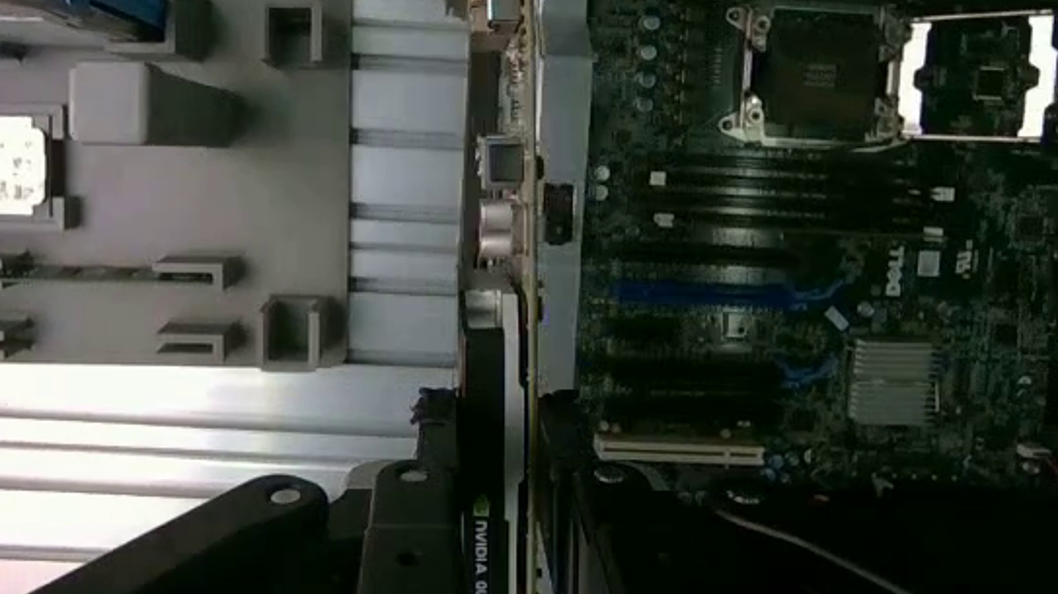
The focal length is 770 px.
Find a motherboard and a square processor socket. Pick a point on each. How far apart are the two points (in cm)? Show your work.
Motherboard: pixel (831, 197), depth ~ 39.7 cm
Square processor socket: pixel (813, 90), depth ~ 39.3 cm
Gap in the image plane ~ 5.6 cm
Depth gap = 39.7 - 39.3 = 0.4 cm
Distance = sqrt(gap in the image plane**2 + depth gap**2) = sqrt(5.6**2 + 0.4**2) = 5.6 cm
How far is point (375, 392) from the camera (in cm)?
41.8
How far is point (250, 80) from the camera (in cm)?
40.3
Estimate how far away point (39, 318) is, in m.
0.406
